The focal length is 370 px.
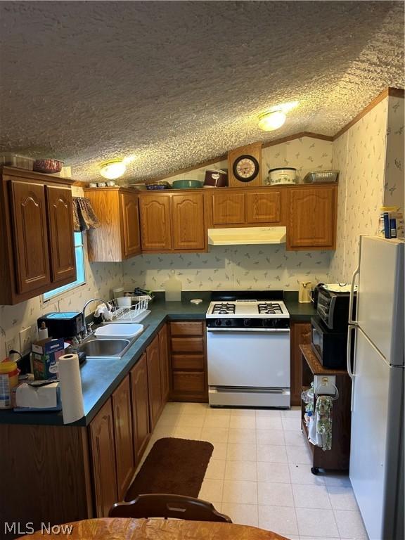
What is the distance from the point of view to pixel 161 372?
10.9 ft

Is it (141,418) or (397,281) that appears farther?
(141,418)

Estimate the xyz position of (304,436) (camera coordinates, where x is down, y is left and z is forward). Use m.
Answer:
(1.34, -0.81, 3.00)

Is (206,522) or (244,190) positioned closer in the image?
(206,522)

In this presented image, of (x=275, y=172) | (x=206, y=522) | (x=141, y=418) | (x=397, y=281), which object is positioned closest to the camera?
(x=206, y=522)

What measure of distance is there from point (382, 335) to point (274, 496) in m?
1.35

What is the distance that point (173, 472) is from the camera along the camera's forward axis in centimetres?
265

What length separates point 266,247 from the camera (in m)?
3.93

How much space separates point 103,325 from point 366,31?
8.81ft

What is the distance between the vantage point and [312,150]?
146 inches

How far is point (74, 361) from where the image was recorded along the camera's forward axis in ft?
5.52

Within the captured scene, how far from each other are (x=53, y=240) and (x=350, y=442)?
7.35 ft

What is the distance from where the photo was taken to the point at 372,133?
2.54 meters

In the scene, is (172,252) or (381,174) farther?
(172,252)

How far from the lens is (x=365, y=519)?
2027mm

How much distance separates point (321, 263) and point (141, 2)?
3270 mm

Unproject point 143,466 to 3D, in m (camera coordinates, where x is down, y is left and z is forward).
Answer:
(1.44, 0.43, 2.74)

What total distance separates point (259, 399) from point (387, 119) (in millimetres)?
2483

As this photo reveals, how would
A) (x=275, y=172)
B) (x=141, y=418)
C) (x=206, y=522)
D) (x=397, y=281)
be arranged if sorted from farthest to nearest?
1. (x=275, y=172)
2. (x=141, y=418)
3. (x=397, y=281)
4. (x=206, y=522)

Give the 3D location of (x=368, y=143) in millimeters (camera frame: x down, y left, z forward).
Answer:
(-888, -1165, 2635)

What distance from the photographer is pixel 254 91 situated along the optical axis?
6.57 feet

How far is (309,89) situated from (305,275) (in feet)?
6.92

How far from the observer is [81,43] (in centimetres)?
112
